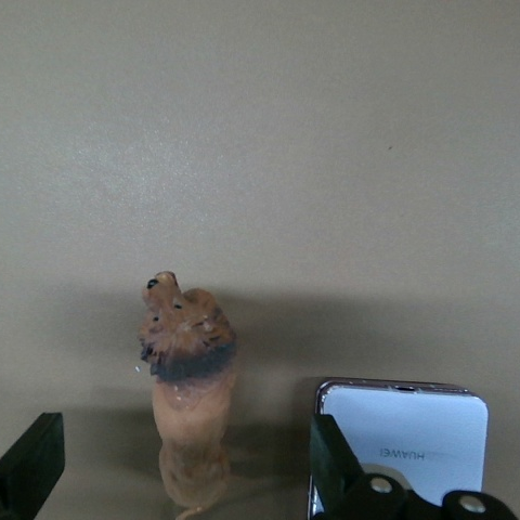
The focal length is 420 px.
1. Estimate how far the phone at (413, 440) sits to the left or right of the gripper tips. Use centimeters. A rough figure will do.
right 10 centimeters
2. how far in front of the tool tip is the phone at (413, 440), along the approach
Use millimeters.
approx. 23 millimeters
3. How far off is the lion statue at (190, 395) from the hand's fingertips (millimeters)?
approx. 26 millimeters
